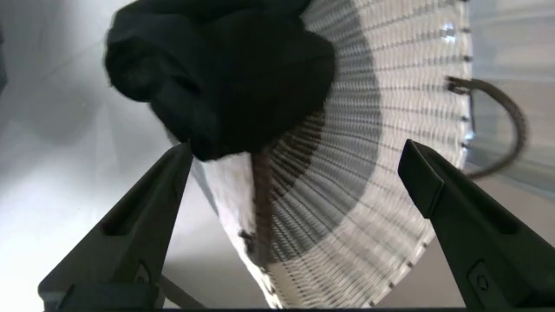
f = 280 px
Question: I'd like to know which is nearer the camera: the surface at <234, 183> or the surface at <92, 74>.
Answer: the surface at <234, 183>

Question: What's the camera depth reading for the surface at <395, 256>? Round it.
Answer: 17 in

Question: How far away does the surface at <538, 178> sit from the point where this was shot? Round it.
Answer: 44 in

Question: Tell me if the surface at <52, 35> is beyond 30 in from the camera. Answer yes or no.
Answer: no

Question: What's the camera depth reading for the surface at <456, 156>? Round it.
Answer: 15 in

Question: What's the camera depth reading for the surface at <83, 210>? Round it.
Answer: 22 in

